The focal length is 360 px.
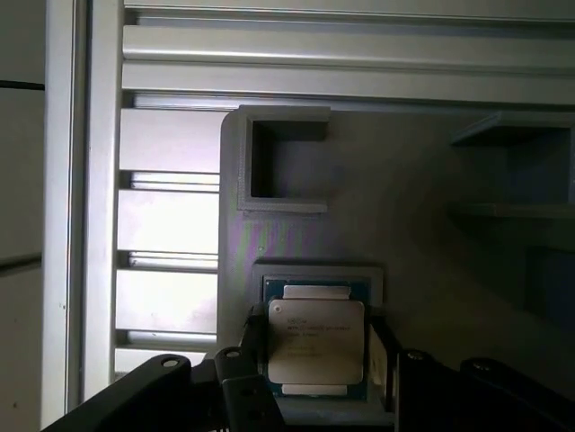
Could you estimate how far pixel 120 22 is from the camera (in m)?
0.17

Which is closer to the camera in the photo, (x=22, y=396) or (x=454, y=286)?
(x=454, y=286)

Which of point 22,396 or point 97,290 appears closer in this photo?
point 97,290

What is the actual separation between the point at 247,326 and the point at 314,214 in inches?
2.29

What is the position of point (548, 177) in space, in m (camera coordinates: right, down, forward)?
(0.102, -0.017, 0.138)

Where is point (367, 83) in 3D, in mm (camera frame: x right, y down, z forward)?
(38, -66, 171)

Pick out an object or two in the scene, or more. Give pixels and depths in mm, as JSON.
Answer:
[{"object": "cpu", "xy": [316, 311], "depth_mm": 157}, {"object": "grey fixture", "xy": [296, 234], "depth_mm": 167}]

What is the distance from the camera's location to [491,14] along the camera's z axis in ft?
0.55

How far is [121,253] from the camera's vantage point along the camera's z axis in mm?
177

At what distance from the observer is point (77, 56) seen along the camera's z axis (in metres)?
0.17

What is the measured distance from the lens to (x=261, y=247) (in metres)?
0.17

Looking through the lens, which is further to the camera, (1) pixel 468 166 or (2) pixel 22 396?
(2) pixel 22 396

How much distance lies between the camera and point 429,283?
167 mm

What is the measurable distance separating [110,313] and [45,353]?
0.04 meters

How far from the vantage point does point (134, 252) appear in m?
0.18

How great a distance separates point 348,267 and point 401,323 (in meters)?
0.04

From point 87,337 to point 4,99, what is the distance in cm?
64.6

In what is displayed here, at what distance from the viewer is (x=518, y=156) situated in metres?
0.15
